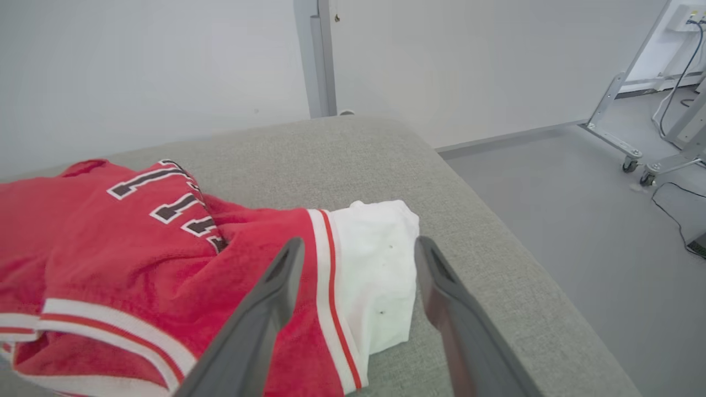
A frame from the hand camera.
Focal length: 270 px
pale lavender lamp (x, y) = Not found.
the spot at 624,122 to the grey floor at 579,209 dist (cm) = 61.7
